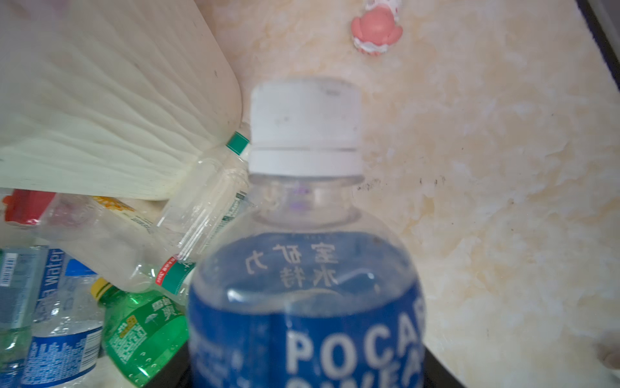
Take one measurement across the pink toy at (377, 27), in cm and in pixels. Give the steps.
Physical size ≈ 5.9 cm
Endpoints: (351, 27), (401, 27)
Size in the image = 401 − 351 = 50 px
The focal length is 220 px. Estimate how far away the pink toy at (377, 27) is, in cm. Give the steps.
Depth = focal length × physical size / size in the image = 220 × 5.9 / 50 = 26.0 cm
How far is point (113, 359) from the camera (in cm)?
20.1
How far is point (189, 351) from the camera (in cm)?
6.3
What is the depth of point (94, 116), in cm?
13.5
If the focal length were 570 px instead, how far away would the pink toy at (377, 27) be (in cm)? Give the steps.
Depth = focal length × physical size / size in the image = 570 × 5.9 / 50 = 67.3 cm
